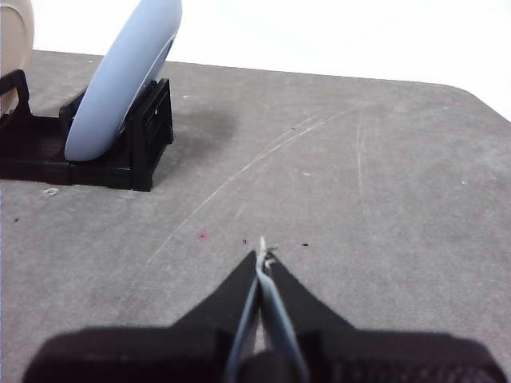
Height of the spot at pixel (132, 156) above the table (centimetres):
3.5
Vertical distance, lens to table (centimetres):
21.2
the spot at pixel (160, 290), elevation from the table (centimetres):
0.0
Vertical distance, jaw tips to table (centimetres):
11.6
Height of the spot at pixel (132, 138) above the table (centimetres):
5.6
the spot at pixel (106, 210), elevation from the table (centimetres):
0.0
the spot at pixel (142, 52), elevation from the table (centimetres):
13.6
